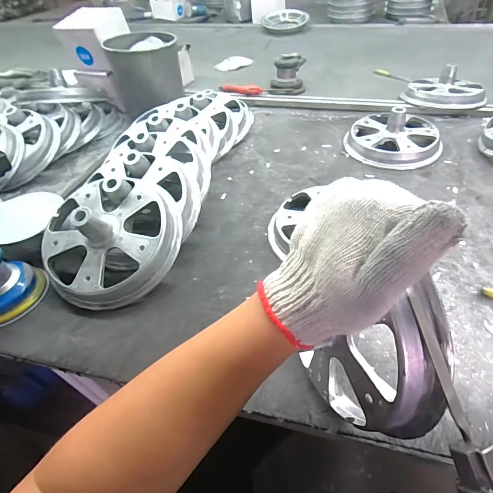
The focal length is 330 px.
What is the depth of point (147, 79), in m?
0.788
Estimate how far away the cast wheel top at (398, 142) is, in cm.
71.6
